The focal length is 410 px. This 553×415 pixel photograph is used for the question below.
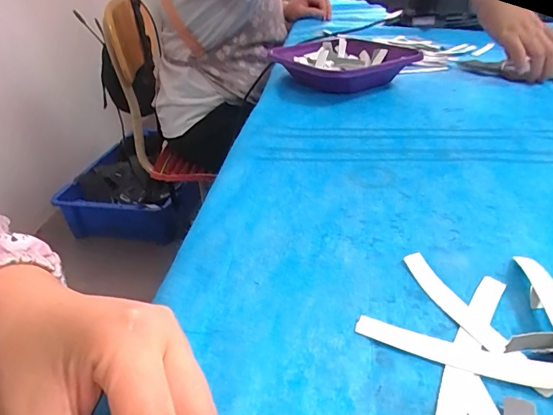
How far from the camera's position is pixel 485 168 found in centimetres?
33.8

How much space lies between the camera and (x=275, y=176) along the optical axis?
0.36 metres

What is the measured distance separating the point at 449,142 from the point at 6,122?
129.7cm

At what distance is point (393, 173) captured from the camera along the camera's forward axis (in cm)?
34.4

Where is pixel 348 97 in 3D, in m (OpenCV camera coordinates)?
(0.084, -0.128, 0.471)

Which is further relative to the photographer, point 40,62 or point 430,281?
point 40,62

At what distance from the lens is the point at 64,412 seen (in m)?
0.16

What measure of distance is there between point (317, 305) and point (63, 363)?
131mm

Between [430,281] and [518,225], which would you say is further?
[518,225]

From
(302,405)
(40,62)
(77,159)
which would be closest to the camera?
(302,405)

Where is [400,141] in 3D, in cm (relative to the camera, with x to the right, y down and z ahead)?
(12.0, -6.4, 38.8)

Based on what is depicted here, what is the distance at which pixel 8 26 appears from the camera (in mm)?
1160

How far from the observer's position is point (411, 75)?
1.560 feet

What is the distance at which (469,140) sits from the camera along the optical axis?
37.8 cm

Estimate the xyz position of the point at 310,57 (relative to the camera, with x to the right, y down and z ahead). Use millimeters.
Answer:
(43, -187, 511)

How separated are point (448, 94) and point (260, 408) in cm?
39.3

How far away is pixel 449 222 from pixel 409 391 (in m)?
0.14

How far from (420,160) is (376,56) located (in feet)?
0.56

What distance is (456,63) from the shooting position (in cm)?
50.7

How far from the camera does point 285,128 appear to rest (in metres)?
0.43

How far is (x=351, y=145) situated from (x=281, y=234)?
0.470 ft

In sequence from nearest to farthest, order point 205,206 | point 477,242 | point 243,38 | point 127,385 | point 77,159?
1. point 127,385
2. point 477,242
3. point 205,206
4. point 243,38
5. point 77,159

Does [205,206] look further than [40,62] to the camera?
No
